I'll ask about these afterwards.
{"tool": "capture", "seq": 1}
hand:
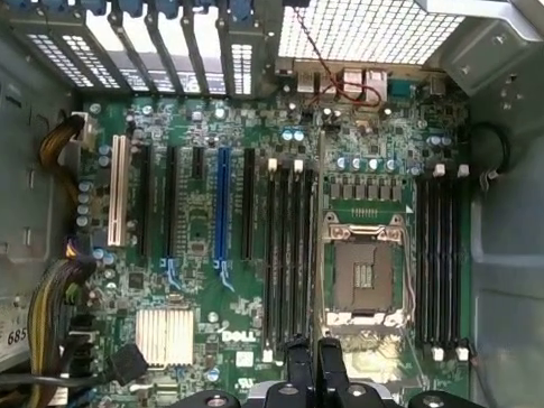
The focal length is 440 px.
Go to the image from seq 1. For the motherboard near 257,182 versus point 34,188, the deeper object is the motherboard near 257,182.
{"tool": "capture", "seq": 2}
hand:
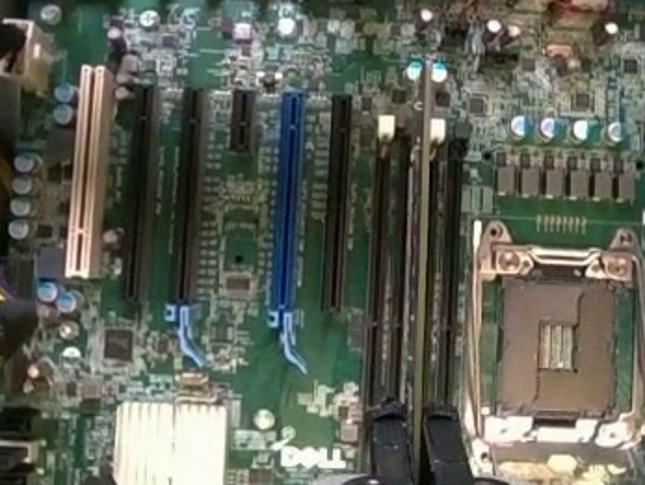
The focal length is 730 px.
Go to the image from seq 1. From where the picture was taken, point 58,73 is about 32.5 cm away.
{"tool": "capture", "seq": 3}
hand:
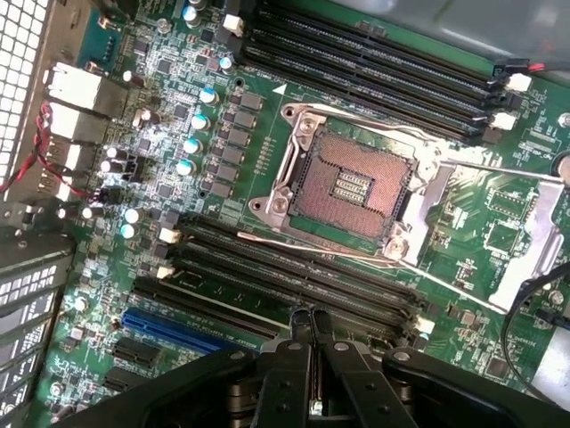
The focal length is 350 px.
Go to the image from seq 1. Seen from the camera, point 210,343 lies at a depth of 34.5 cm.
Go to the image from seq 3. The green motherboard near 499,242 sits 19.9 cm from the camera.
